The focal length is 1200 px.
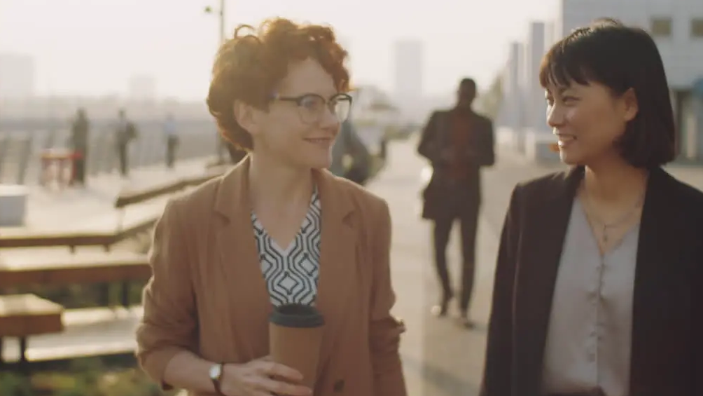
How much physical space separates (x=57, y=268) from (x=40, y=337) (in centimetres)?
61

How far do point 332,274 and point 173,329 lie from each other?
39cm

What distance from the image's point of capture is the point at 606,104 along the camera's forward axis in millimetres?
2897

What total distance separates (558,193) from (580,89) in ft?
0.92

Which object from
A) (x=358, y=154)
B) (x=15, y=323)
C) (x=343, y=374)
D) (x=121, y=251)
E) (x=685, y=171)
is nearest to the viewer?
(x=343, y=374)

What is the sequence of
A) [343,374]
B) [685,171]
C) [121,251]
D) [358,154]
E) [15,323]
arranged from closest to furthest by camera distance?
[343,374], [15,323], [358,154], [121,251], [685,171]

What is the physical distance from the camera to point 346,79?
2866mm

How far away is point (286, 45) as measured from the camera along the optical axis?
2.75 m

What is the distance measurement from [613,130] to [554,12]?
210 feet

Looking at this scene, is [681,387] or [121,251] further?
[121,251]

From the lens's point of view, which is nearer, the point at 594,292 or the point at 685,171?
the point at 594,292

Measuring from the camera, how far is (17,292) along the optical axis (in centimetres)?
1059

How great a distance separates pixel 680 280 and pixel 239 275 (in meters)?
1.04

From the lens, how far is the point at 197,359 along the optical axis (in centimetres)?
273

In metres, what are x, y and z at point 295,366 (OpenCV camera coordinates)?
(-0.11, 0.34, 2.46)

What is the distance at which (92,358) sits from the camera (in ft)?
25.6

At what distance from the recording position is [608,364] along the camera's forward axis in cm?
284

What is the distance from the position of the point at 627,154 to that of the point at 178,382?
3.95ft

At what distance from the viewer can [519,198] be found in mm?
3095

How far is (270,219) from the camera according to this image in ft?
9.21

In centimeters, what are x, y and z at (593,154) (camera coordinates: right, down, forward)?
(60, -11, 294)

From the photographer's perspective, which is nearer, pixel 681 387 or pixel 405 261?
pixel 681 387

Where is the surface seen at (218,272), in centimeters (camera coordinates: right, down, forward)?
(-30, 17, 272)
